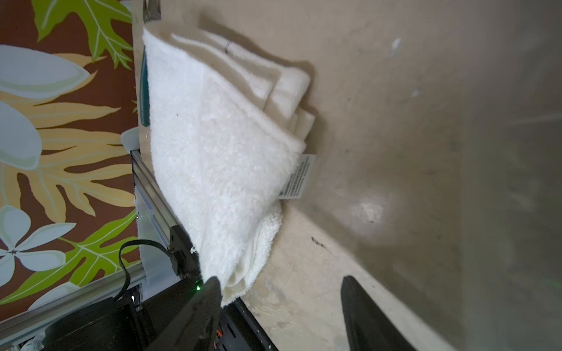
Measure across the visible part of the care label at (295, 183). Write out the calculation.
Physical size ≈ 3.0 cm
Edges: (288, 199), (310, 154)
Size in pixels = √((310 - 288)² + (199 - 154)²) = 50 px
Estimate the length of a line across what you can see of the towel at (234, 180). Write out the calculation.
Physical size ≈ 18.4 cm
Edges: (225, 39), (243, 293)
Size in pixels = √((243 - 225)² + (293 - 39)²) = 255 px
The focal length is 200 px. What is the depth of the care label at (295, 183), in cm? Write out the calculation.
Depth = focal length × physical size / size in pixels = 200 × 3.0 / 50 = 12.0 cm
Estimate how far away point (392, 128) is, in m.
0.085
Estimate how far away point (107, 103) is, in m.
0.332
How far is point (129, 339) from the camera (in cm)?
18.2
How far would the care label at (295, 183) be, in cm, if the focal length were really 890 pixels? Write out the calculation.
Depth = focal length × physical size / size in pixels = 890 × 3.0 / 50 = 53.4 cm
